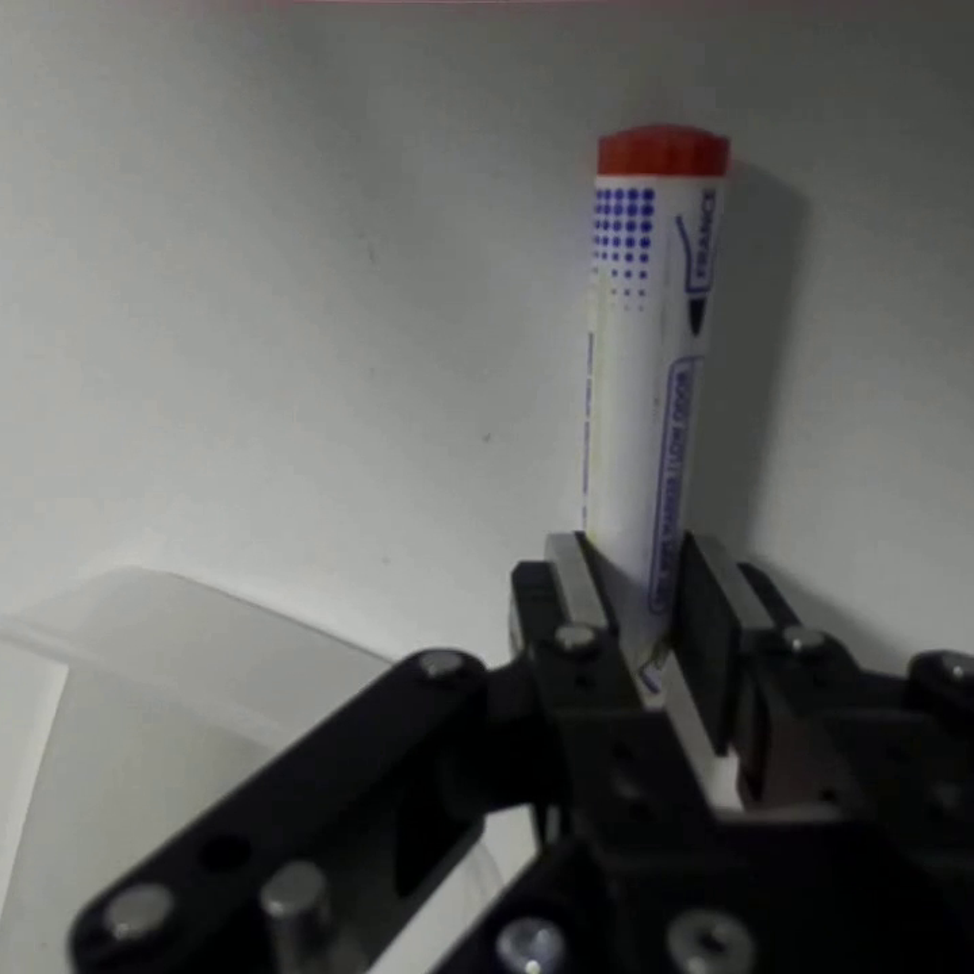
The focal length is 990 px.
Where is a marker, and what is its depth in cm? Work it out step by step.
Pixel: (662, 160)
Edges: (586, 401), (694, 413)
Span in pixels = √((694 − 586)² + (413 − 401)²) = 109 px
Real span ≈ 1.7 cm
Distance = focal length × real span / span in pixels = 990 × 1.7 / 109 = 15.4 cm
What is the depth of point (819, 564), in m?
0.18
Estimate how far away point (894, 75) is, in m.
0.16
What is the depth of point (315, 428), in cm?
18.8
